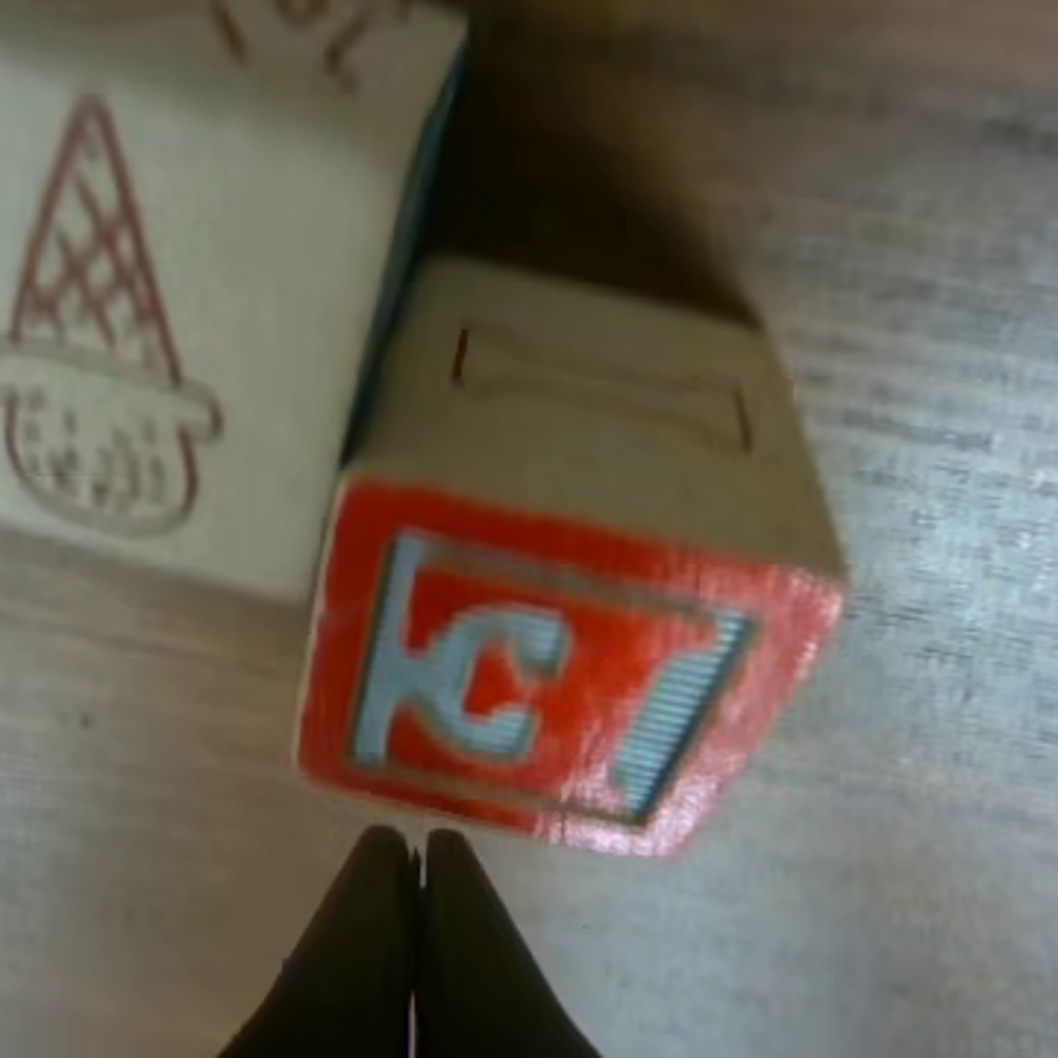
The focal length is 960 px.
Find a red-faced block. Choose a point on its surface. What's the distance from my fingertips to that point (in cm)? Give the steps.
Where the fingertips would meet: pixel (407, 876), depth ≈ 9.5 cm
Red-faced block: pixel (583, 577), depth ≈ 5.6 cm
Forward = object depth − fingertip depth = 5.6 − 9.5 = -3.9 cm
Right of the fingertips ≈ 1.0 cm
Down from the fingertips ≈ -3.2 cm
Total distance = √(forward² + right² + down²) = √((-3.9)² + 1.0² + (-3.2)²) = 5.1 cm
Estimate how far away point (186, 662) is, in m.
0.112
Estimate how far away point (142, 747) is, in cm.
12.3
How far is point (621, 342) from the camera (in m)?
0.070
